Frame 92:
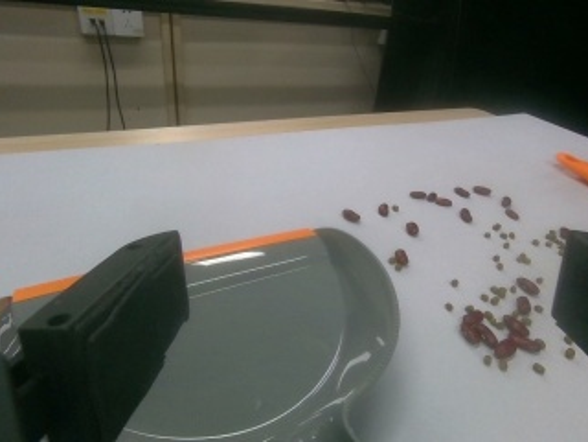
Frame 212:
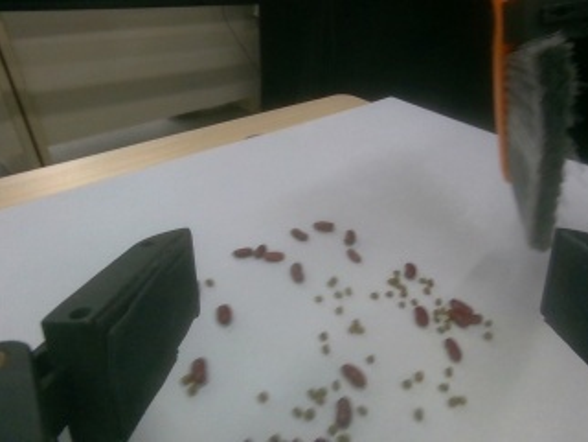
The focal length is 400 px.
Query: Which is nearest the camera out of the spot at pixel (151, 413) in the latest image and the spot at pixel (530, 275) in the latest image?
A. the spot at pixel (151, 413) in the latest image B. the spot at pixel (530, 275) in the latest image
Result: A
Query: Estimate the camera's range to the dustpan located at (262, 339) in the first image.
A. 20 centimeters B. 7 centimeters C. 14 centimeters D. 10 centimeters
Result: A
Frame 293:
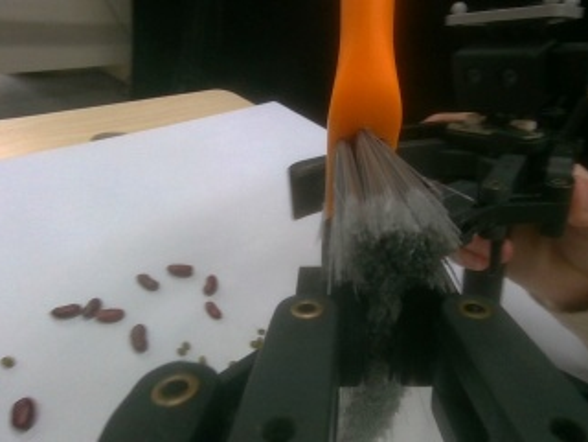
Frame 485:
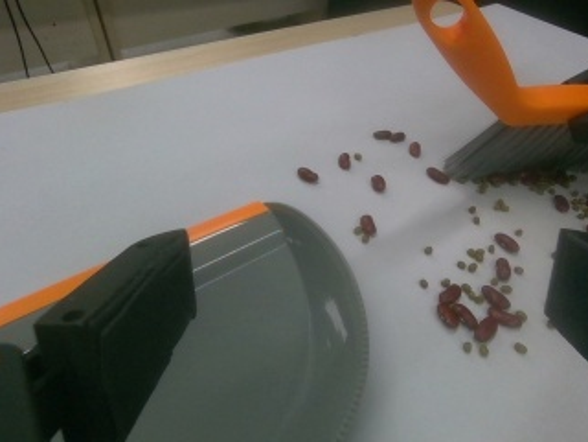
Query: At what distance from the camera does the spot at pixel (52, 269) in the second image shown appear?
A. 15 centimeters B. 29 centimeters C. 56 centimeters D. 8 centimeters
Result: B
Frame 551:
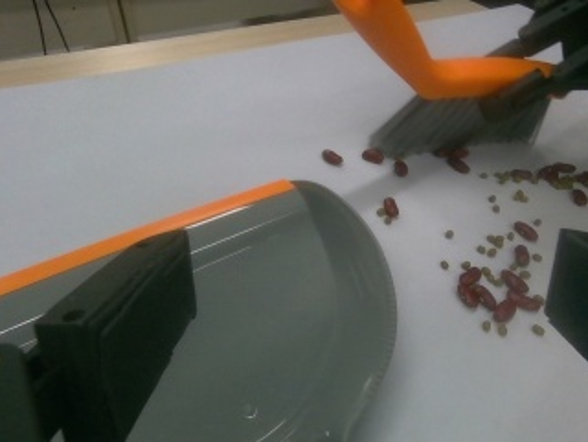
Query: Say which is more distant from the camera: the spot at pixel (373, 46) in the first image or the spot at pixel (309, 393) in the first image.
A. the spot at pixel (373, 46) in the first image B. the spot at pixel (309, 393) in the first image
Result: A
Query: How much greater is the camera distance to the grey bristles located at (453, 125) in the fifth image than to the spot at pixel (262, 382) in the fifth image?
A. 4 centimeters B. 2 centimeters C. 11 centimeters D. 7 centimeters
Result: C
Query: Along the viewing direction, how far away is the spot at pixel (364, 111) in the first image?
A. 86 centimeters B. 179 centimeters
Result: B
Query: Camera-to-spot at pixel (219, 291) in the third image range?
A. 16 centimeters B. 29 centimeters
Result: B
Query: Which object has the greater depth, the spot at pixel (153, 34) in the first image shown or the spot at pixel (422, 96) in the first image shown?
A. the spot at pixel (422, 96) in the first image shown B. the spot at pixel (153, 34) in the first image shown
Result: A
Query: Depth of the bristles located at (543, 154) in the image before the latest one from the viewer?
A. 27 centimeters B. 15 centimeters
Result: A
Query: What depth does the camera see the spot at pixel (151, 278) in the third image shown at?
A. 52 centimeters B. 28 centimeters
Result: B
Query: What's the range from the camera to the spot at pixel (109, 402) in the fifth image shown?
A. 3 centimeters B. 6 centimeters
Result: B
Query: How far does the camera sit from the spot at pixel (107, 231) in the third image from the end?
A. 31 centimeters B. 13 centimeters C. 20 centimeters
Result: A
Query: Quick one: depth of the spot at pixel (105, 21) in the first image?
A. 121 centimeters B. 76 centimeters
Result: A
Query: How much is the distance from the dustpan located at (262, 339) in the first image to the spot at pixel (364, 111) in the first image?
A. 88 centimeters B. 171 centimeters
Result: B
